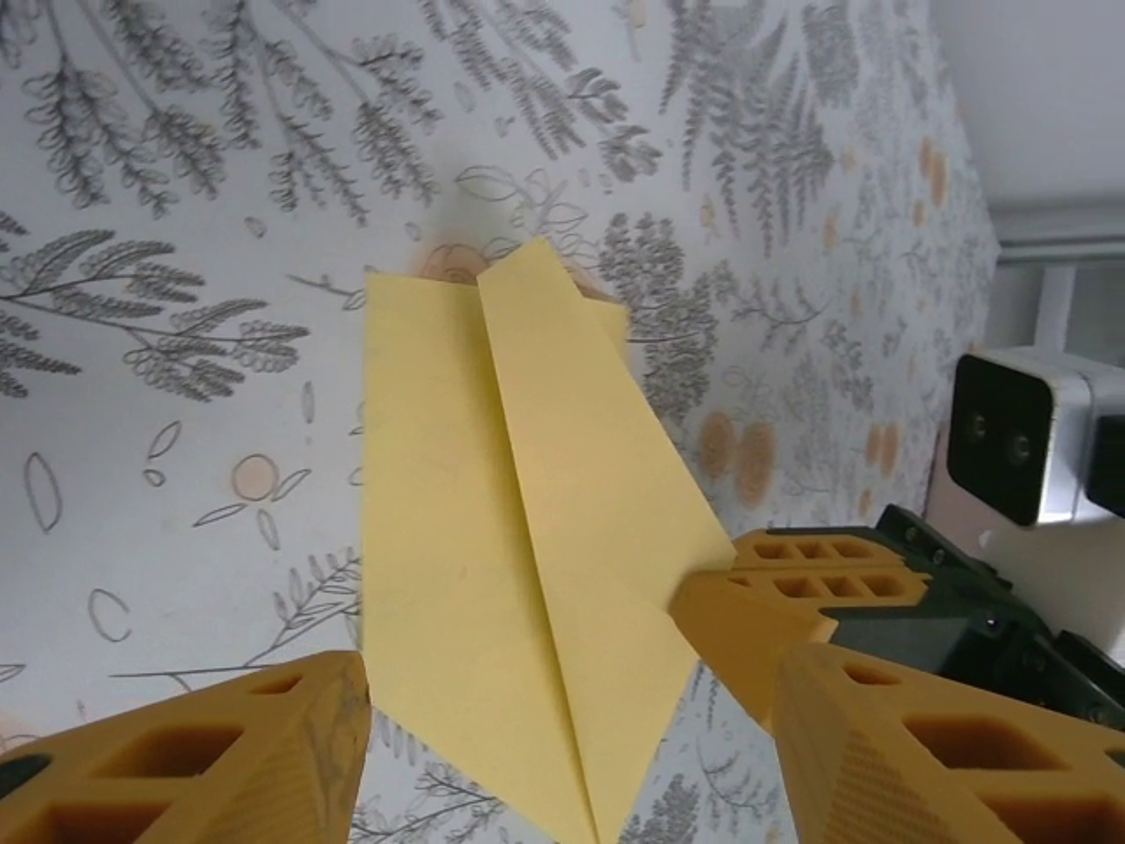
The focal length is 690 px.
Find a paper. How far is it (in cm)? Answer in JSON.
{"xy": [524, 649], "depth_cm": 20.7}
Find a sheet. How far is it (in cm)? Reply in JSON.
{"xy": [747, 167], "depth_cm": 27.9}
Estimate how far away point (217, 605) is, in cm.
13.5
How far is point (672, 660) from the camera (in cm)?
20.3
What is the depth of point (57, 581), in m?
0.11
